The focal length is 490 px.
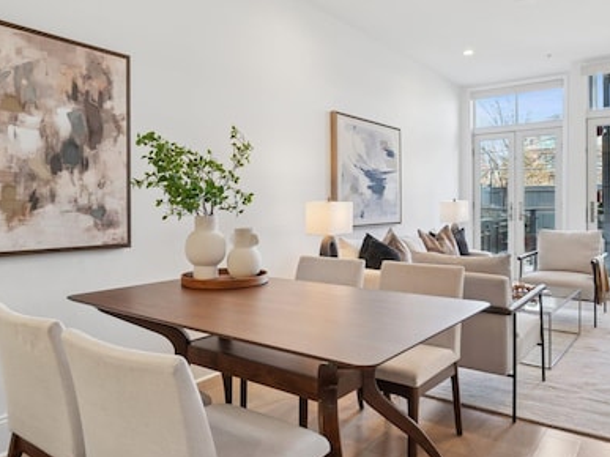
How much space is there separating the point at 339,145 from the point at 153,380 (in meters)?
3.65

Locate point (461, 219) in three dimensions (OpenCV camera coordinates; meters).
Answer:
(1.97, -0.12, 6.16)

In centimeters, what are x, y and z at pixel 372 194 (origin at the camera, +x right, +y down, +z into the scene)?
(71, -36, 509)

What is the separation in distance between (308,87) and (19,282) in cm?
273

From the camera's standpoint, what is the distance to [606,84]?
6.03 m

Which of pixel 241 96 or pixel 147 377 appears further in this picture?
pixel 241 96

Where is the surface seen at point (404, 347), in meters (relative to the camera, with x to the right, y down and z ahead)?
(0.28, 0.33, 1.42)

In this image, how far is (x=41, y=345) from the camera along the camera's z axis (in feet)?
4.88

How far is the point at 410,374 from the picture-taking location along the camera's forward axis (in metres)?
2.17

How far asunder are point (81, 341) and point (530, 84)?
709 cm

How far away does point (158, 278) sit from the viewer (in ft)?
10.3

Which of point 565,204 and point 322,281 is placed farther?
point 565,204

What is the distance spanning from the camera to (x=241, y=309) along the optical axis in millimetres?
1886

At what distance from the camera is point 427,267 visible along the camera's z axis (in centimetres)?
256

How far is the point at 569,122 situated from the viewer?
627 cm

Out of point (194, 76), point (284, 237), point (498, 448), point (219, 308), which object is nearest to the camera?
point (219, 308)

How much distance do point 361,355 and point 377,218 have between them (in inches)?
154

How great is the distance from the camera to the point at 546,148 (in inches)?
262

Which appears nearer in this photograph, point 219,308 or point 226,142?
point 219,308

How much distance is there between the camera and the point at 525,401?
9.77ft

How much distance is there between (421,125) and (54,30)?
15.1ft

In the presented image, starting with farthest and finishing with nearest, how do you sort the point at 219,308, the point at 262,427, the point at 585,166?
the point at 585,166 > the point at 219,308 > the point at 262,427

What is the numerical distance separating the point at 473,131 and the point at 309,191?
405 centimetres
